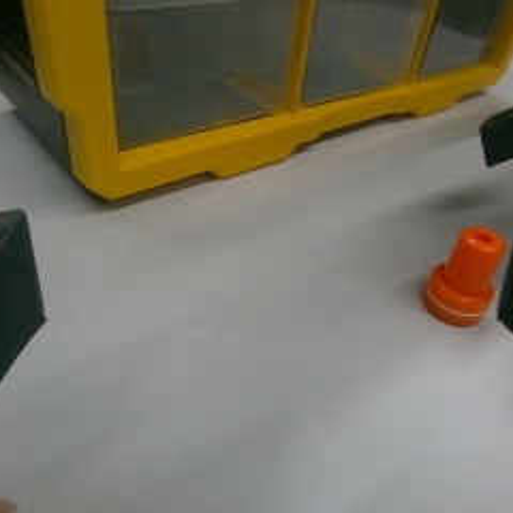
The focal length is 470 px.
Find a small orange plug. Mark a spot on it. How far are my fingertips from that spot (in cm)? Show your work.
Where the fingertips would meet: pixel (268, 236), depth ≈ 10.8 cm
Small orange plug: pixel (456, 296), depth ≈ 18.9 cm
Forward = object depth - fingertip depth = 18.9 - 10.8 = 8.1 cm
Right of the fingertips ≈ 8.0 cm
Down from the fingertips ≈ 2.1 cm
Straight-line distance = sqrt(forward^2 + right^2 + down^2) = sqrt(8.1^2 + 8.0^2 + 2.1^2) = 11.6 cm
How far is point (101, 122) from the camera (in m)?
0.202
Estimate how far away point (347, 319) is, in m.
0.192
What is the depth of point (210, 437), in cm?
14.7
